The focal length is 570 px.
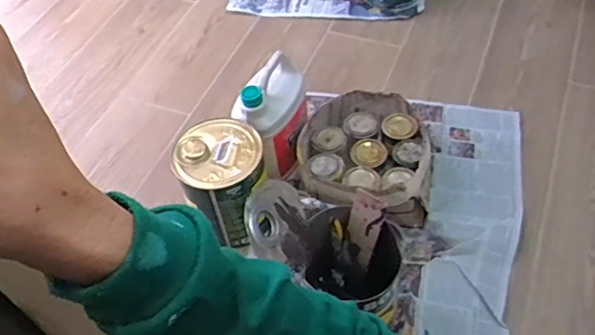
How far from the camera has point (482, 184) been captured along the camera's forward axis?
47.44 inches

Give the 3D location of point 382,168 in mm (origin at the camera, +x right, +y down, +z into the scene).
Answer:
(176, 3, 1196)

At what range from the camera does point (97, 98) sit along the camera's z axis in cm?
151.8

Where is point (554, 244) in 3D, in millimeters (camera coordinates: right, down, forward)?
(501, 151, 1122)

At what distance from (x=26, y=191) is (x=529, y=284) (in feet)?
3.390

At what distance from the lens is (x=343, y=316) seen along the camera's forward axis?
34.5 centimetres

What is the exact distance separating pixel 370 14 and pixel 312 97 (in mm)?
393

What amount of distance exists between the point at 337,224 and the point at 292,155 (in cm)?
22.4

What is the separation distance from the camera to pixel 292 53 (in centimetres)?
159.9

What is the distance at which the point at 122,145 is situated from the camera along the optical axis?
1.365 metres

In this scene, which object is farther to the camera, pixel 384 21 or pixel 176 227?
pixel 384 21

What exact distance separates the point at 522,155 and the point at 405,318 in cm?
47.0

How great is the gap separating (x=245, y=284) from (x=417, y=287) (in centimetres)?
81.0

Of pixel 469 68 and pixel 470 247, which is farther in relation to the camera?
pixel 469 68

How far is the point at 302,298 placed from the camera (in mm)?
326

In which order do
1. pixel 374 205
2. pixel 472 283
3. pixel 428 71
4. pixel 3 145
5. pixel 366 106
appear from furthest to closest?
1. pixel 428 71
2. pixel 366 106
3. pixel 472 283
4. pixel 374 205
5. pixel 3 145

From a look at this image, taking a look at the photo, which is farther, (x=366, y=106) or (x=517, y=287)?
(x=366, y=106)

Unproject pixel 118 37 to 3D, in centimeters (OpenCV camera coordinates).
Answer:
(-51.3, -37.1, 164.8)

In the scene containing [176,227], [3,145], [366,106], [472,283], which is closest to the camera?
[3,145]

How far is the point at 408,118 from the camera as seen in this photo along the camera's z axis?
122.6 centimetres

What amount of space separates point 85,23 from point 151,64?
318mm

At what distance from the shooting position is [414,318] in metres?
1.022

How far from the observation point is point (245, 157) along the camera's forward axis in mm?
1020
